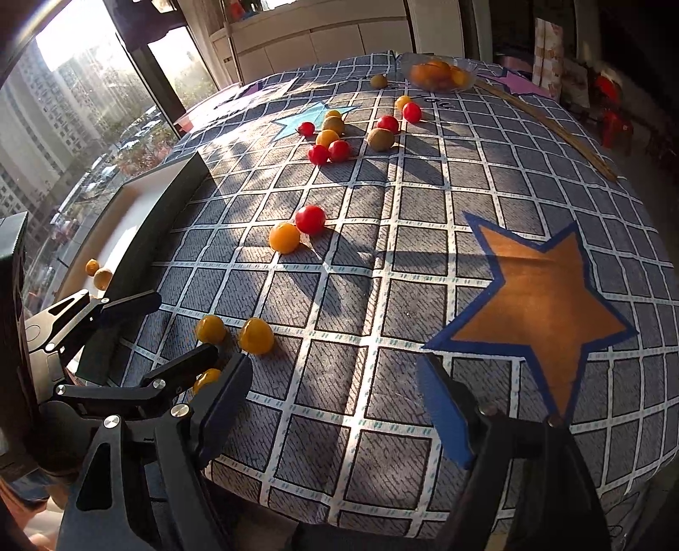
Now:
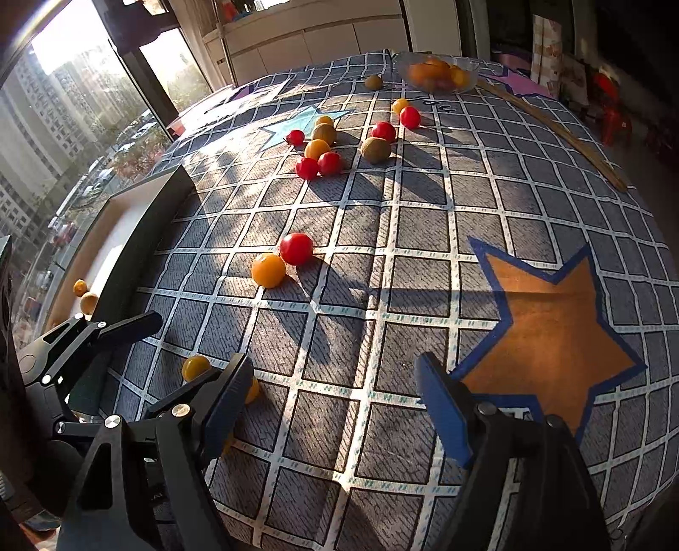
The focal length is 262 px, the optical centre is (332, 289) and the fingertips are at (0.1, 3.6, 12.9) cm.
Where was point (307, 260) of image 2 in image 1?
[319, 230]
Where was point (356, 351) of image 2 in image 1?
[364, 304]
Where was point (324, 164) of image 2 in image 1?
[334, 151]
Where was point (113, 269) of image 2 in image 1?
[128, 247]
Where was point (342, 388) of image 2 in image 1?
[352, 336]
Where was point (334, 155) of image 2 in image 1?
[343, 143]
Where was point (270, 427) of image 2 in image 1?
[283, 376]
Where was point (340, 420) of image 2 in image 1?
[350, 365]
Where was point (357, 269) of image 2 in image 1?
[364, 236]
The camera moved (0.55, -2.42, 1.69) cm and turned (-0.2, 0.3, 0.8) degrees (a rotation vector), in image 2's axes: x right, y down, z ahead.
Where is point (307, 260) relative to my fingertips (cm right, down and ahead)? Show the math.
Match in image 1: (319, 230)
Lens distortion: small
Corrected for the turn = (319, 230) rotated by (0.2, -0.3, -0.8) degrees = (317, 229)
Disparity in y = 229 - 260 = -31 px
Pixels from centre = 229 - 289 = -60 px
Depth = (focal length × move down - pixels from centre × move ahead) / disparity = (262 × (-2.42) - (-60) × 1.69) / (-31) = (-634.04 - (-101.4)) / (-31) = -532.64 / (-31) = 17.2 cm
Right of the camera = (x - centre x) × depth / focal length = (307 - 332) × 17.2 / 262 = -1.6 cm
Down from the camera = (y - centre y) × depth / focal length = (260 - 289) × 17.2 / 262 = -1.9 cm
From the fingertips = (right, down, depth) - fingertips = (-1.6, -1.9, 17.2) - (0.1, 3.6, 12.9) = (-1.7, -5.5, 4.3) cm
Between the fingers? no
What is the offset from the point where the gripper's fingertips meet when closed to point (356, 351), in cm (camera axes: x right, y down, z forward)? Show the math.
Match in image 1: (364, 304)
Lens distortion: small
Corrected for the turn = (364, 304) rotated by (0.2, -0.3, -0.8) degrees = (363, 303)
Disparity in y = 303 - 351 = -48 px
Pixels from centre = 303 - 289 = 14 px
Depth = (focal length × move down - pixels from centre × move ahead) / disparity = (262 × (-2.42) - 14 × 1.69) / (-48) = (-634.04 - 23.66) / (-48) = -657.7 / (-48) = 13.7 cm
Right of the camera = (x - centre x) × depth / focal length = (356 - 332) × 13.7 / 262 = 1.3 cm
Down from the camera = (y - centre y) × depth / focal length = (351 - 289) × 13.7 / 262 = 3.2 cm
From the fingertips = (right, down, depth) - fingertips = (1.3, 3.2, 13.7) - (0.1, 3.6, 12.9) = (1.2, -0.4, 0.8) cm
Between the fingers? maybe
